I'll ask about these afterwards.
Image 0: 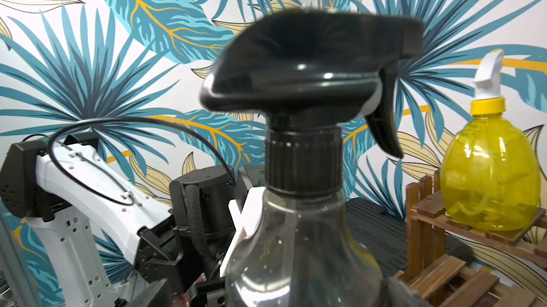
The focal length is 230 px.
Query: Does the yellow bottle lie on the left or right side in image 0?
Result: right
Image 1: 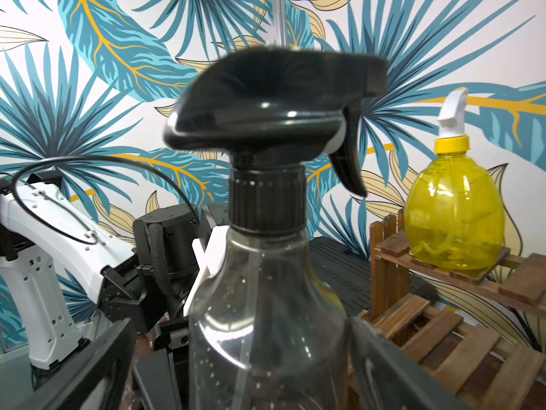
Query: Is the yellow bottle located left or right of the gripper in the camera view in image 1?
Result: right
